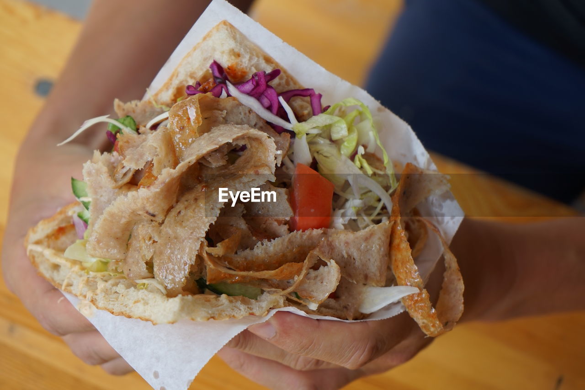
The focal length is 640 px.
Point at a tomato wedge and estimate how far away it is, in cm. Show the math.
Pixel: (310, 199)
Endpoints: (308, 167), (311, 228)
Size in pixels = sqrt((311 - 308)^2 + (228 - 167)^2) = 61 px
Actual size: about 3.0 cm
Distance = focal length * actual size / size in pixels = 640 * 3.0 / 61 = 31.5 cm
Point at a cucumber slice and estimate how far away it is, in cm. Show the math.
Pixel: (230, 289)
Endpoints: (195, 281), (260, 293)
Size in pixels = sqrt((260 - 195)^2 + (293 - 281)^2) = 66 px
Actual size: about 3.2 cm
Distance = focal length * actual size / size in pixels = 640 * 3.2 / 66 = 31.0 cm
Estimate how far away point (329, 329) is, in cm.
32.0
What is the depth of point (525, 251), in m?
0.440
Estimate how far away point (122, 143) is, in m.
0.316
